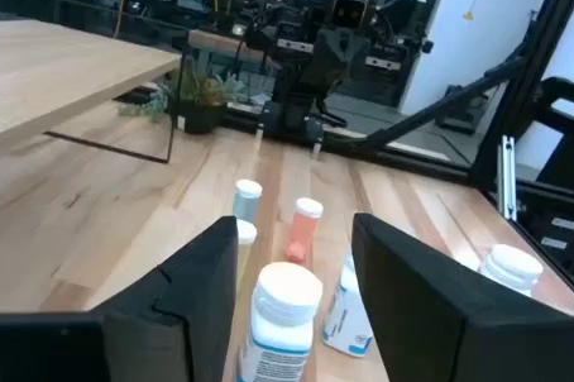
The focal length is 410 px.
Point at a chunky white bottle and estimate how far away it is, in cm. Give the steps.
Position in the image: (273, 353)
Edges: (250, 321), (313, 335)
Span in the image = sqrt((313 - 250)**2 + (335 - 321)**2) = 65 px
Real span ~ 3.7 cm
Distance = focal length * real span / span in the image = 410 * 3.7 / 65 = 23.3 cm
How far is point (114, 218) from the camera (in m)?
0.410
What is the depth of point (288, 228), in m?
0.470
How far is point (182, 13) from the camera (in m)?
3.629
